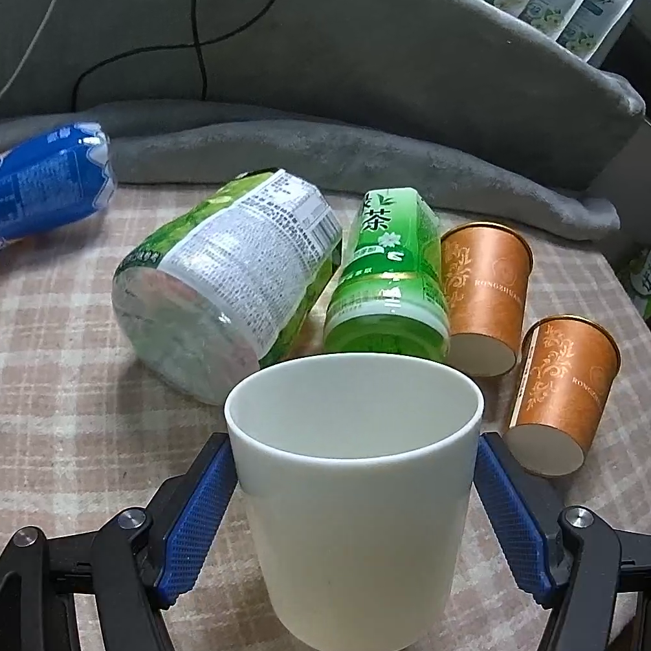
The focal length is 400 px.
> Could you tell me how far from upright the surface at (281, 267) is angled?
51°
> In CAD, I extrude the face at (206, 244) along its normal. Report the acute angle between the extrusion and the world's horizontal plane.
88°
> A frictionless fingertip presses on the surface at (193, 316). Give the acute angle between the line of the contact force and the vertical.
86°
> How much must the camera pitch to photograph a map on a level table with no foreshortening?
39°
